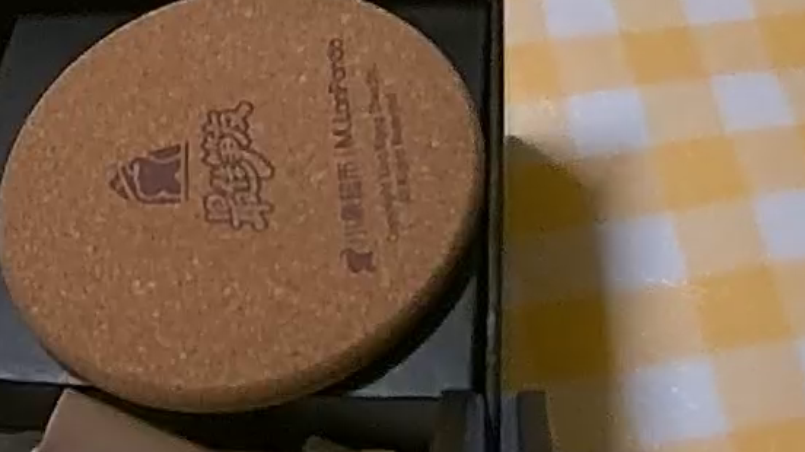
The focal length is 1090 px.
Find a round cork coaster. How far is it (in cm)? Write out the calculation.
Location: (239, 196)
Edge pixels: (3, 277), (476, 119)
Apparent size = sqrt((476 - 3)**2 + (277 - 119)**2) = 499 px
True size ~ 9.6 cm
Distance from the camera = focal length * true size / apparent size = 1090 * 9.6 / 499 = 21.0 cm
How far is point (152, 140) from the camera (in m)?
0.206
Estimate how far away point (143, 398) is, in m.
0.179
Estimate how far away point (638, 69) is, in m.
0.287
